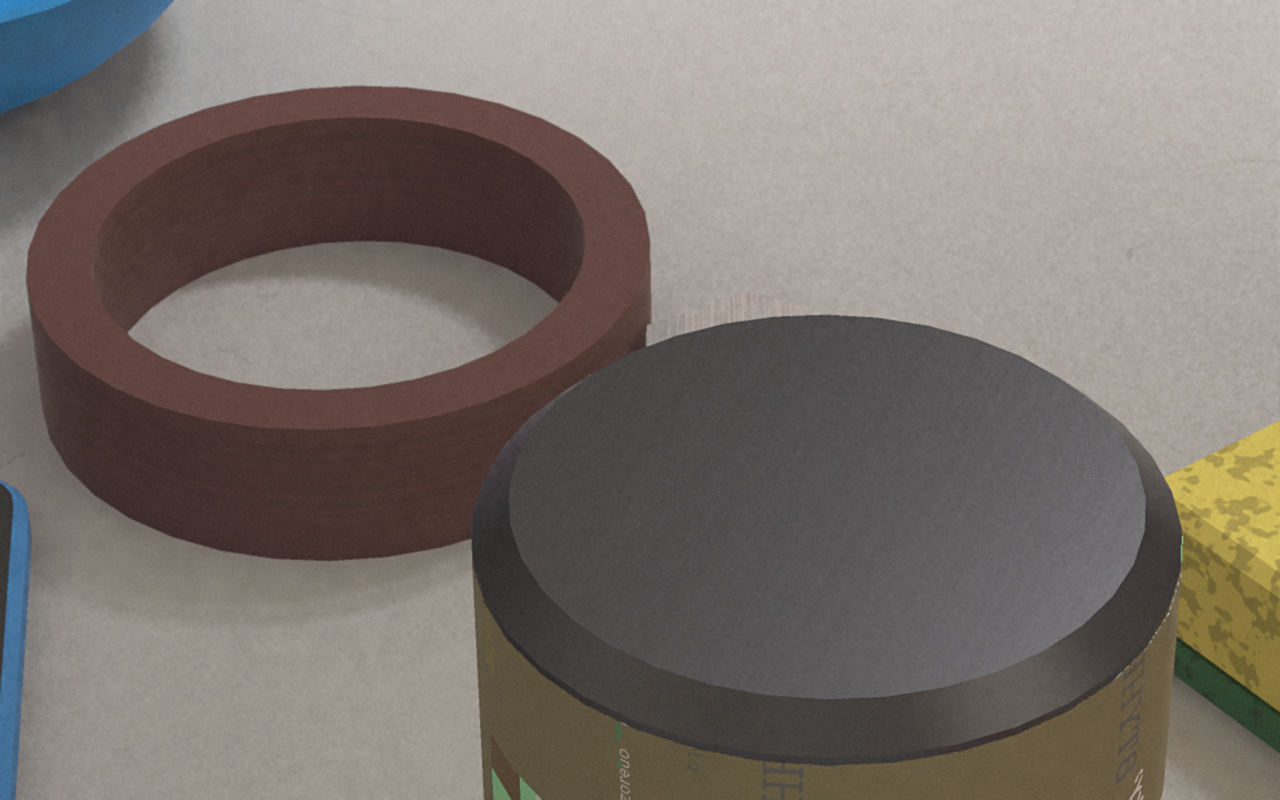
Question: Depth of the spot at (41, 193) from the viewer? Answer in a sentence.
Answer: From the look of it, the spot at (41, 193) is 25.9 in from the camera.

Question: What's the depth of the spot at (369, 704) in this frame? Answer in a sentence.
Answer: The camera's distance to the spot at (369, 704) comes out to 21.6 in.

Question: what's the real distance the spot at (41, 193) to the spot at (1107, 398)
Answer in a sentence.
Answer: The spot at (41, 193) and the spot at (1107, 398) sit about 7.3 in from each other.

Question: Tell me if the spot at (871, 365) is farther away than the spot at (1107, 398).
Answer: no

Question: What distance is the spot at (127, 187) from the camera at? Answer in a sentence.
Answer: The camera's distance to the spot at (127, 187) comes out to 24.2 in.

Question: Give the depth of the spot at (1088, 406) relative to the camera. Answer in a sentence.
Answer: The camera is separated from the spot at (1088, 406) by 16.4 in.

